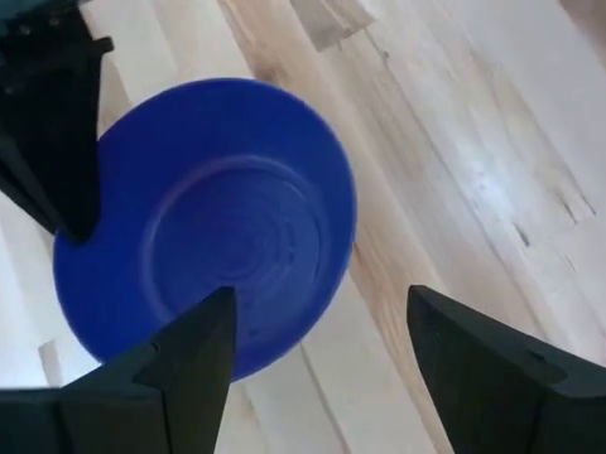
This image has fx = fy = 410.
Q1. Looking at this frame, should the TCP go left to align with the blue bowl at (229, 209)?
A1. Yes.

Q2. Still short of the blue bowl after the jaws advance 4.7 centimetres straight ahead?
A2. Yes.

